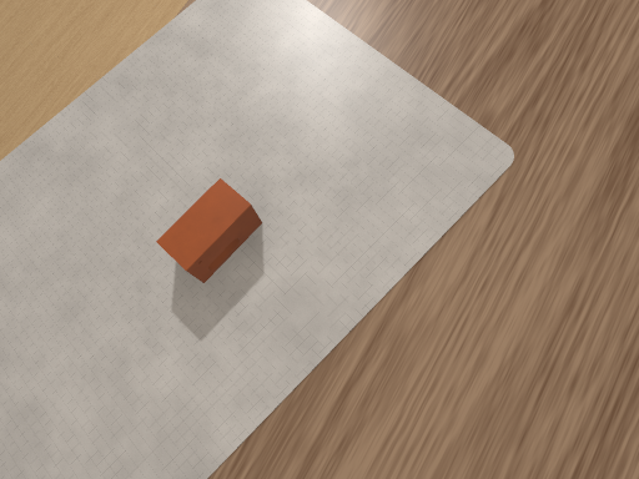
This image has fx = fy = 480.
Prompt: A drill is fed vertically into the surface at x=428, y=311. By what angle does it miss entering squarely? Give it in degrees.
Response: ~0°

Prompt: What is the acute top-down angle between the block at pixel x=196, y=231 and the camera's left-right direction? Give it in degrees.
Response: ~48°

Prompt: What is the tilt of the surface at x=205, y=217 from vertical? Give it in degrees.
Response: ~90°

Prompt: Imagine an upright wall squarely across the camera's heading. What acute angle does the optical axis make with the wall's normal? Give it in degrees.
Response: ~70°

